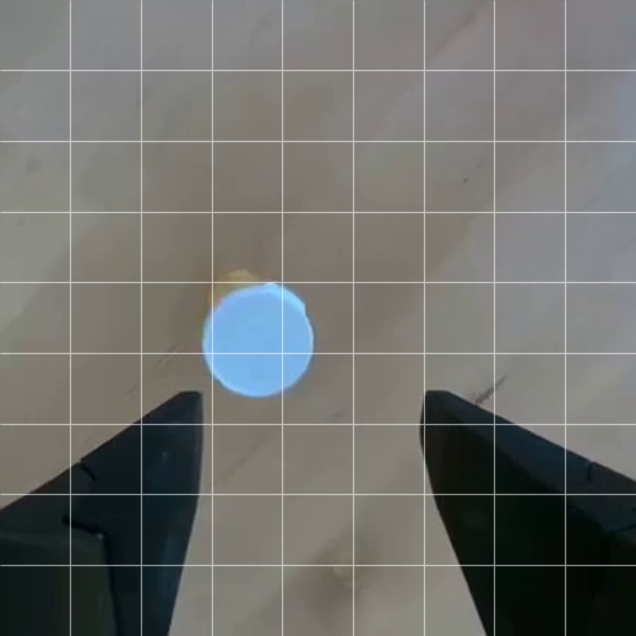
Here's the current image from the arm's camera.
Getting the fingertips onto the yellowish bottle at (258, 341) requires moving 0.01 m to the left, 0.00 m up and 0.04 m forward.
